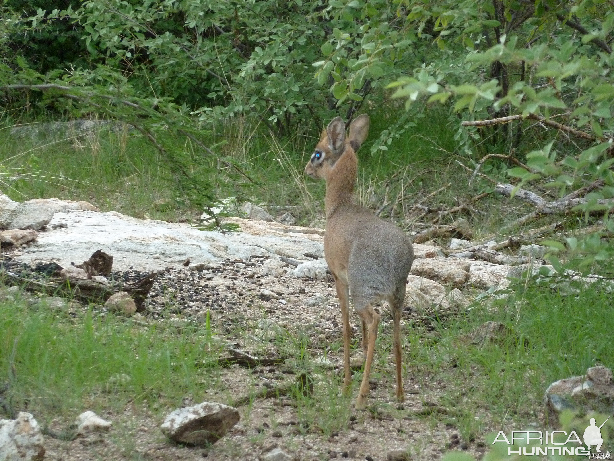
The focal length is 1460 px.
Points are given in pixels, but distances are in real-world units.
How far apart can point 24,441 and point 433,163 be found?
1156cm

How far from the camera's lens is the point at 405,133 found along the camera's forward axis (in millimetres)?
17391

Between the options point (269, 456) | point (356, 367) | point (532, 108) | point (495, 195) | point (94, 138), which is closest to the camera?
point (532, 108)

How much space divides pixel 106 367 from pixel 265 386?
0.83 metres

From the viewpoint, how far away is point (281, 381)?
7227 mm

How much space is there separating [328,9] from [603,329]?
312cm

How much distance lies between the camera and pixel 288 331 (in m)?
8.62

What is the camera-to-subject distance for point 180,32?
2194 cm

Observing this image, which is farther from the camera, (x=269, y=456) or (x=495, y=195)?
(x=495, y=195)

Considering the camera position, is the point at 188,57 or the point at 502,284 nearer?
the point at 502,284

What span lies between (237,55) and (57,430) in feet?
42.4

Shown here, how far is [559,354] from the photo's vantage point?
280 inches

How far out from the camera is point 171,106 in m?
8.18

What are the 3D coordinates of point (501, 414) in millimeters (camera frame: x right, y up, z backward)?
(857, -809, -6410)

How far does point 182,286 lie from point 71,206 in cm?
400

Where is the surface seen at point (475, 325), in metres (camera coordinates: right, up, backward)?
(0.97, -0.55, -8.35)

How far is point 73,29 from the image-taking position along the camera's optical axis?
22.7 meters

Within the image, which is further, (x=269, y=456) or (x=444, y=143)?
(x=444, y=143)

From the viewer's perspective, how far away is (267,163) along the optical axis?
58.4 ft

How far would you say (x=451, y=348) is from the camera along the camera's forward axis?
7777 mm

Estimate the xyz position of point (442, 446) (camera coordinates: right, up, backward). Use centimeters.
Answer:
(56, -89, -599)

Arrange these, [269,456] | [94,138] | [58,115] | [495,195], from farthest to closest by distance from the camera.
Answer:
[58,115] > [94,138] > [495,195] > [269,456]

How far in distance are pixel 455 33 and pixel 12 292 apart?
9243 millimetres
